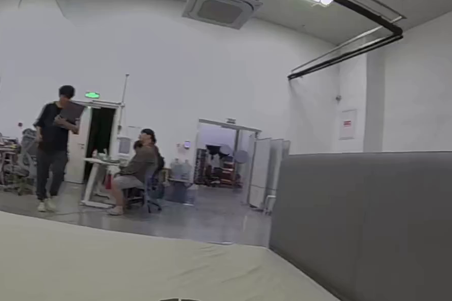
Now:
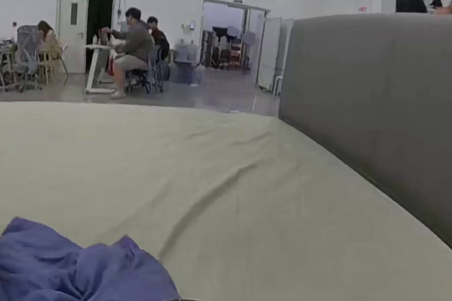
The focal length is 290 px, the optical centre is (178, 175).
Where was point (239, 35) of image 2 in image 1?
[231, 153]
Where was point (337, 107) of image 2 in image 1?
[322, 240]
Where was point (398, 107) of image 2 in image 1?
[376, 241]
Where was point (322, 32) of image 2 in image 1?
[309, 170]
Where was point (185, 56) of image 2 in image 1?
[179, 175]
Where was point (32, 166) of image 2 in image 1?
[44, 294]
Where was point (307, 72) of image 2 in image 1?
[295, 206]
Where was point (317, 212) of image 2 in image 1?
out of view
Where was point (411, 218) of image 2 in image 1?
out of view
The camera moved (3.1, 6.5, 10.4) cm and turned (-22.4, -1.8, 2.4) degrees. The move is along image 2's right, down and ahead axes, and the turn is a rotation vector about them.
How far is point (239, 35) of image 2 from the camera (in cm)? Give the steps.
Match in image 1: (231, 153)
Lens distortion: too large to triangulate
Depth by eye ≈ 718.0 cm
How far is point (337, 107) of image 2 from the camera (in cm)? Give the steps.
Match in image 1: (322, 240)
Lens distortion: too large to triangulate
Depth by eye ≈ 89.2 cm
